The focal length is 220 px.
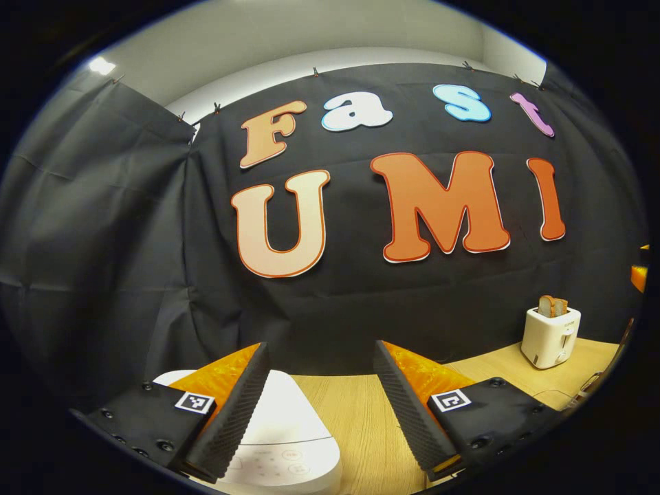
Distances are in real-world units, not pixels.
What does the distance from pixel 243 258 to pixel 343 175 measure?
411 millimetres

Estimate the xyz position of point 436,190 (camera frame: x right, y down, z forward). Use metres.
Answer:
(0.267, -0.161, 0.490)

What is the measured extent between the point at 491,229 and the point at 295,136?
695 millimetres

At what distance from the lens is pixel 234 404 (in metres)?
0.065

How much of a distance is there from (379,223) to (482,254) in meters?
0.289

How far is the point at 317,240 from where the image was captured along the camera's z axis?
57.1 cm

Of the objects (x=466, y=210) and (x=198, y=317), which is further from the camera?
(x=198, y=317)

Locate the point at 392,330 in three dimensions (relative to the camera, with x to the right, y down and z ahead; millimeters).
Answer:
(173, 255, 546)

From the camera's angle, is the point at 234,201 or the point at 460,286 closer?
the point at 460,286

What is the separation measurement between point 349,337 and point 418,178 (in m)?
0.518

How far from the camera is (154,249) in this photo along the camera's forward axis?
2.016 feet

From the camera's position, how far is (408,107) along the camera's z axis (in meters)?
0.562

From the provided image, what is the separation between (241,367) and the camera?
0.102 metres

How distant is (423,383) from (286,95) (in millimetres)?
1137

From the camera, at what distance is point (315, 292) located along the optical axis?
575mm

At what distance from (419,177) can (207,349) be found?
0.909m

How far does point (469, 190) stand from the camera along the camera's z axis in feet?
1.534

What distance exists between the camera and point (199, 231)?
76.1 centimetres

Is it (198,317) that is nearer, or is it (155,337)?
(155,337)

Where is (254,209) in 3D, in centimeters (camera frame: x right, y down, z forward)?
(-23.7, -13.8, 65.9)

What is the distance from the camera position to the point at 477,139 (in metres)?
0.477
